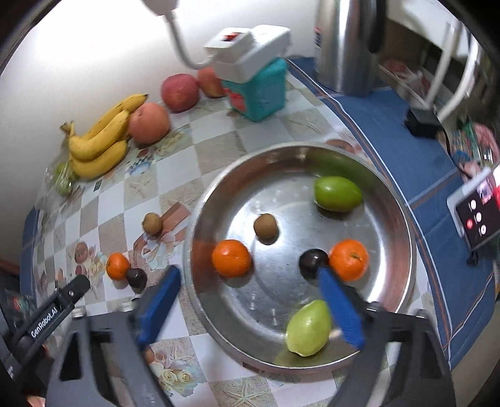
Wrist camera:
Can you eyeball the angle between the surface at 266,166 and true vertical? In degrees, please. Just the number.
33
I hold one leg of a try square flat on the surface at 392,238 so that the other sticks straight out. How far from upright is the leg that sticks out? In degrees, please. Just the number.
55
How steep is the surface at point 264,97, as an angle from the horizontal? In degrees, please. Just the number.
89
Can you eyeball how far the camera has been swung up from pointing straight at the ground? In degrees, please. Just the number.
25
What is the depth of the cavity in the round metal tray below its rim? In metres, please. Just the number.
0.032
